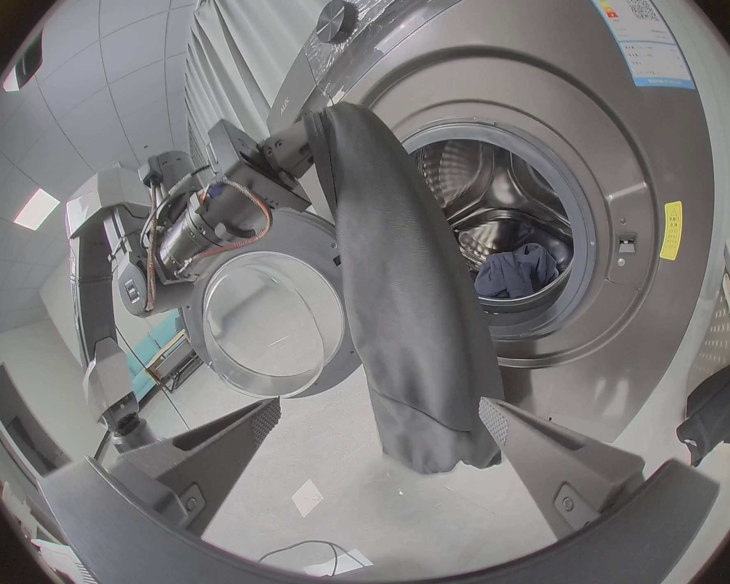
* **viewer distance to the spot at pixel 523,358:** 29.3 centimetres
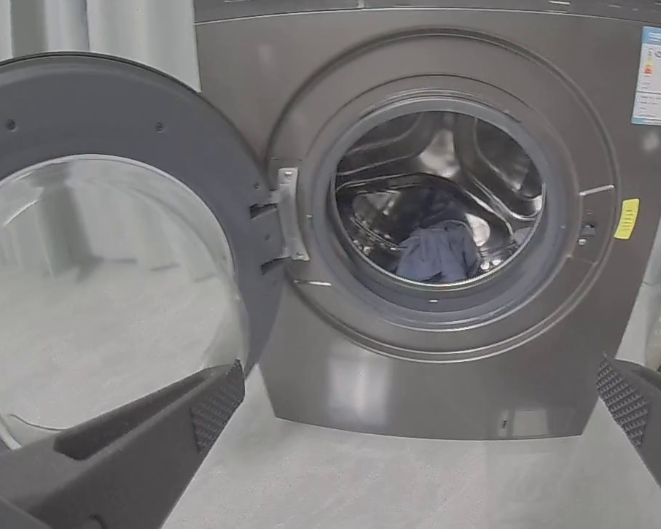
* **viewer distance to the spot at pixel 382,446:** 70.7 centimetres
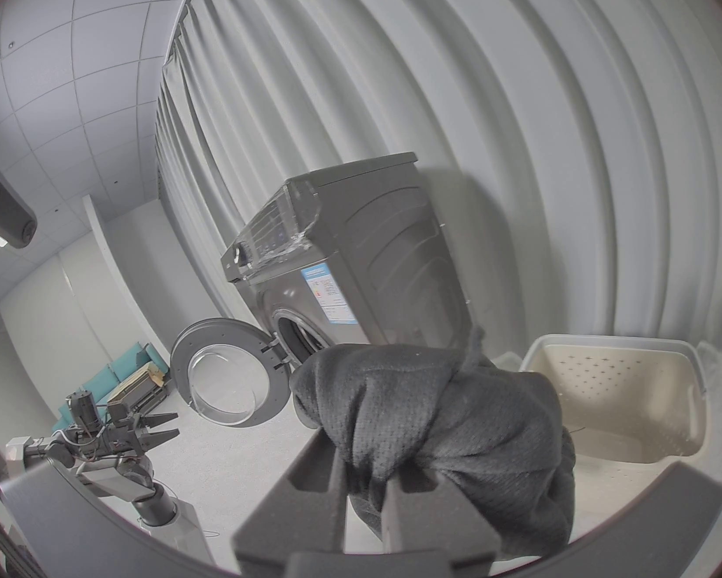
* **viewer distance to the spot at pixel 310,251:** 33.4 centimetres
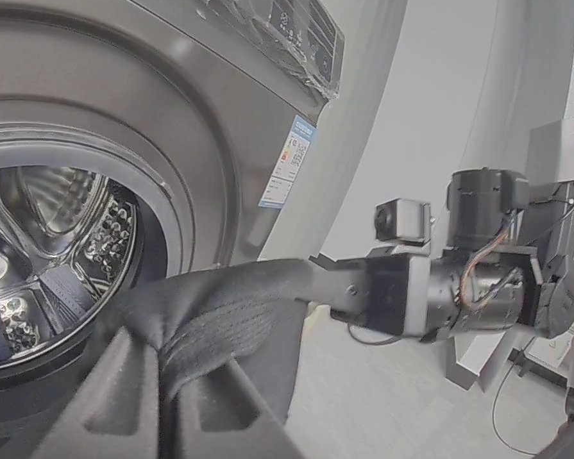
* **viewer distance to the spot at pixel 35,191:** 42.1 centimetres
